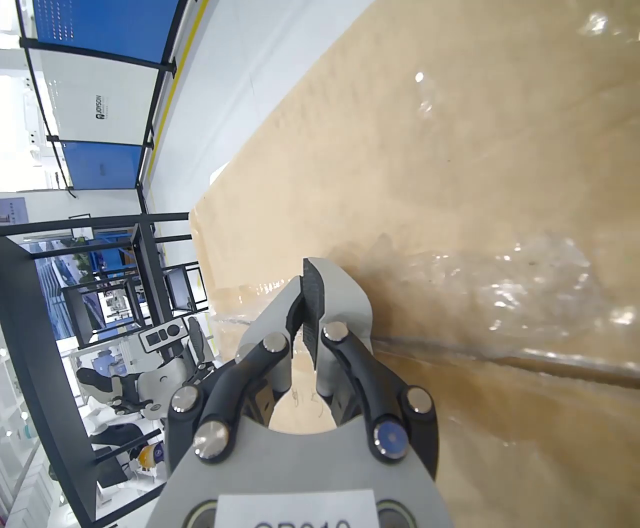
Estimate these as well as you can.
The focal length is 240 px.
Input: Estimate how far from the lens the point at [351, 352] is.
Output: roughly 8 cm
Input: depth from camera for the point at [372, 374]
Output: roughly 7 cm
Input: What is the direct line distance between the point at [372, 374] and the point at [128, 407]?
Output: roughly 33 cm
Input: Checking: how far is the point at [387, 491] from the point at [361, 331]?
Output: roughly 5 cm
